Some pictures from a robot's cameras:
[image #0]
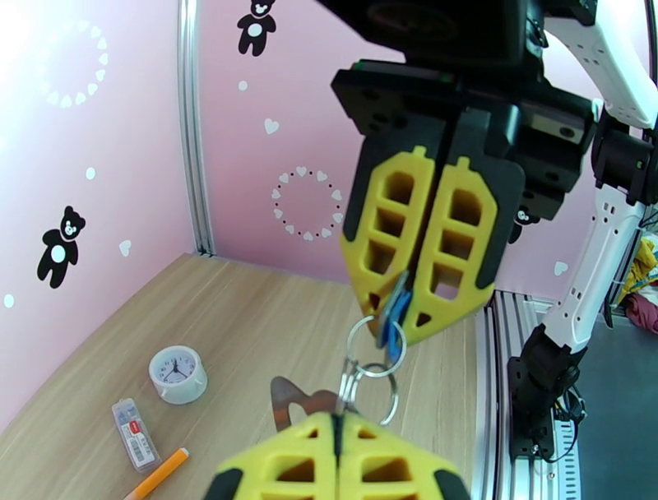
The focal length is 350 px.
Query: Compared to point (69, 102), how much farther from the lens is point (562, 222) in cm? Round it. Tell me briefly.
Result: About 18 centimetres.
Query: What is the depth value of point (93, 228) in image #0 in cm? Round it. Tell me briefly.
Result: The camera is 53 centimetres from point (93, 228) in image #0.
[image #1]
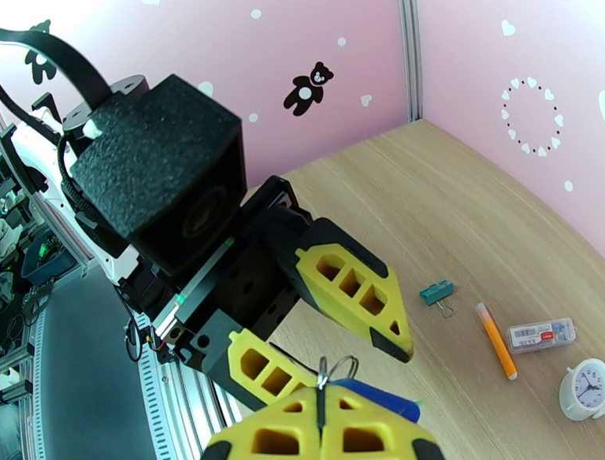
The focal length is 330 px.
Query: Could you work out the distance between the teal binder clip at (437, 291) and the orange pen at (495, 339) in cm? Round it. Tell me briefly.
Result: I'd say 12 centimetres.
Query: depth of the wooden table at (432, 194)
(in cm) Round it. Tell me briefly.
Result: Depth: 65 centimetres.
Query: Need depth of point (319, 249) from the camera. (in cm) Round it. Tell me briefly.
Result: It's about 14 centimetres away.
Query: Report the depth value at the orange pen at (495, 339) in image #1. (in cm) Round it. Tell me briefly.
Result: 40 centimetres, roughly.
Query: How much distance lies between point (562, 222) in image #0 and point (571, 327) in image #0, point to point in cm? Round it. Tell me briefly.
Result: About 35 centimetres.
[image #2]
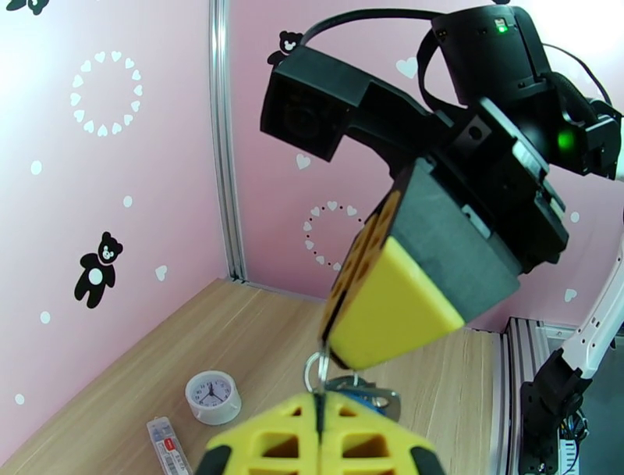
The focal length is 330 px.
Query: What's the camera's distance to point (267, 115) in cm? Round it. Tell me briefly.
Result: It's 14 centimetres away.
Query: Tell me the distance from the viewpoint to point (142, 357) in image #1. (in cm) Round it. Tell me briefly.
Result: Estimated at 51 centimetres.
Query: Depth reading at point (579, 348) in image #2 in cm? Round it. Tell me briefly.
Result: Looks like 30 centimetres.
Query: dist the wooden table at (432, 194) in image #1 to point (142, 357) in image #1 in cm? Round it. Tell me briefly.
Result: Best guess: 65 centimetres.
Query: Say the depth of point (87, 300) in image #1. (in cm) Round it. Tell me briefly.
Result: 65 centimetres, roughly.
